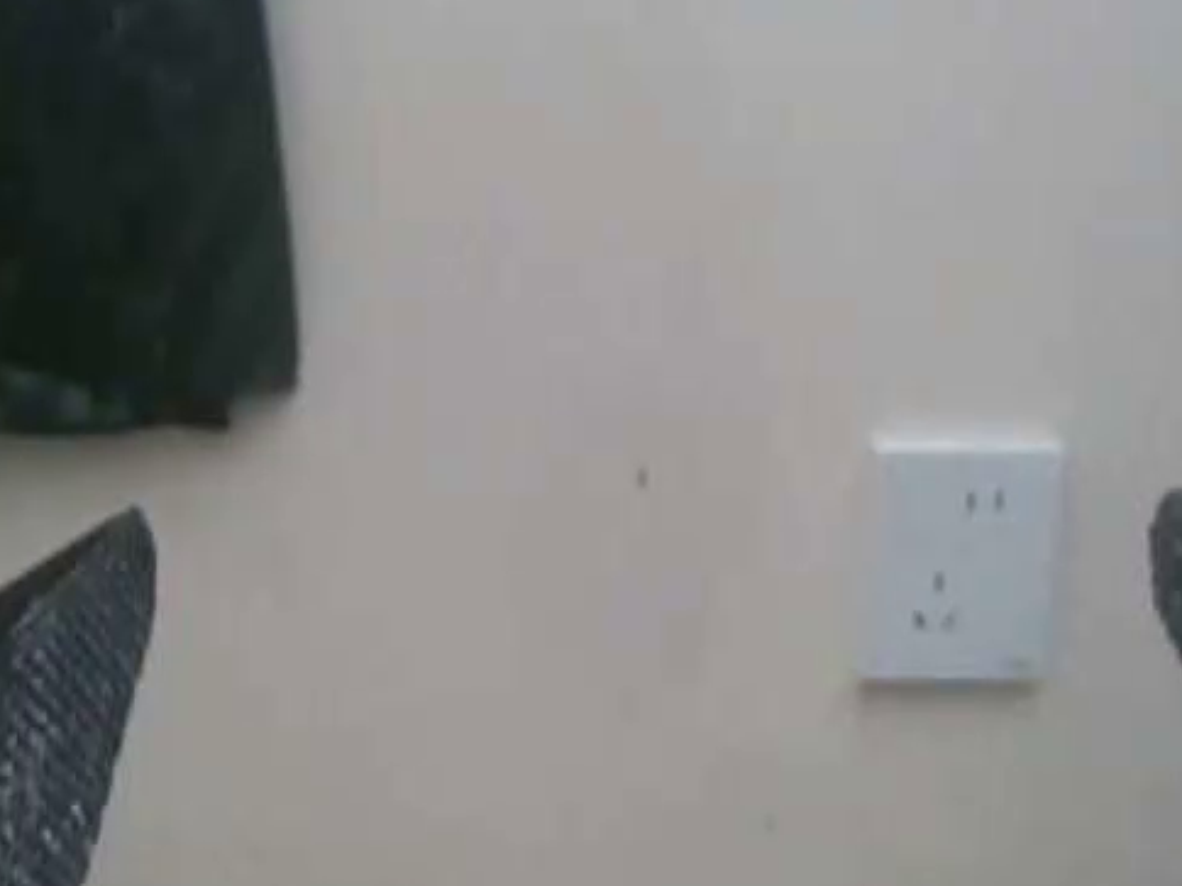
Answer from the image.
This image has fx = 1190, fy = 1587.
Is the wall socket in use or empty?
The wall socket is empty, with nothing plugged into it.
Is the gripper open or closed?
Open
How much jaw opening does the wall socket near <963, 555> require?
Around 10.2cm, I'd say.
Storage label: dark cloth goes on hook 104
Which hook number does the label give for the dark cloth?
Hook 104
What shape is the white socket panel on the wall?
The socket panel is rectangular.
